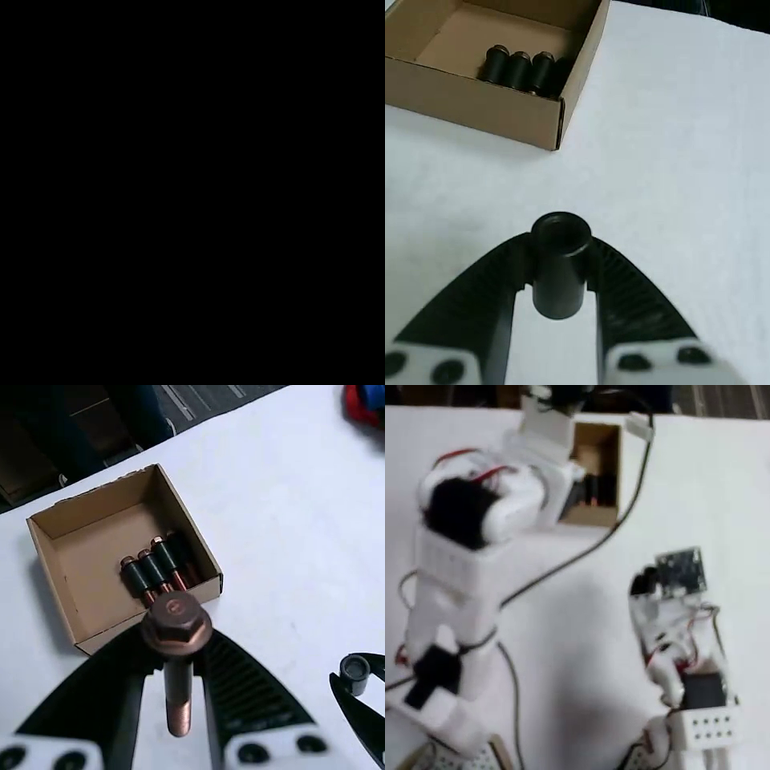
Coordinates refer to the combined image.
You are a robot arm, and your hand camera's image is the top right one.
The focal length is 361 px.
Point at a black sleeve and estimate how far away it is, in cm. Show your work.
Pixel: (560, 276)
Edge pixels: (535, 266), (586, 266)
Apparent span = 586 - 535 = 51 px
Physical span ≈ 1.7 cm
Distance from the camera = focal length * physical span / apparent span = 361 * 1.7 / 51 = 12.0 cm
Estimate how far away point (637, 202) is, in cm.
26.4
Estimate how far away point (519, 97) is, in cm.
24.4
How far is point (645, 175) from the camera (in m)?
0.278
